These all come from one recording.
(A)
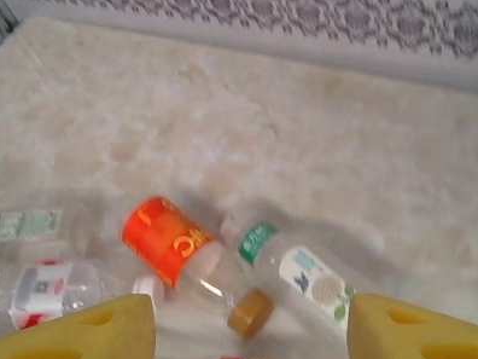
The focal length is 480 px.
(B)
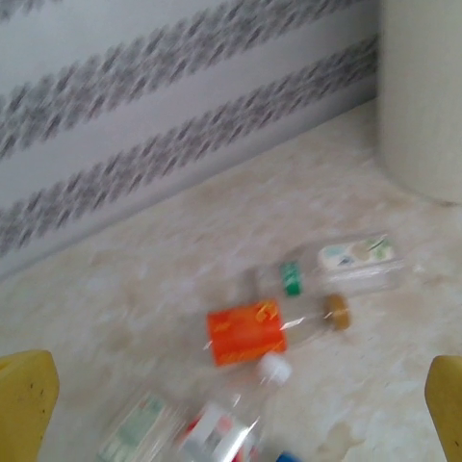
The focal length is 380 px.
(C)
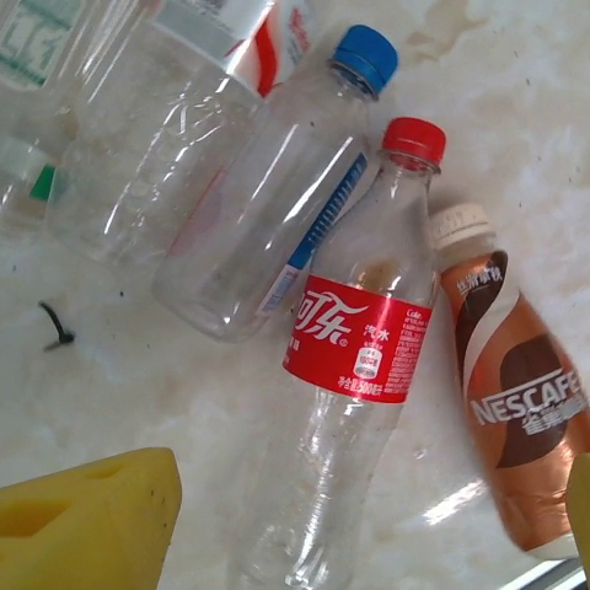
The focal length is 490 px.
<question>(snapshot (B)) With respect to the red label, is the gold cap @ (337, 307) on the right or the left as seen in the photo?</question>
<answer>right</answer>
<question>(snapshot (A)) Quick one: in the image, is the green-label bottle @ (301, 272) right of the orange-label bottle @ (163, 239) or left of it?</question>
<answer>right</answer>
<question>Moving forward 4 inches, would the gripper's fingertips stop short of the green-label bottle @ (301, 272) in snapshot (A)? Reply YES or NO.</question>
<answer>YES</answer>
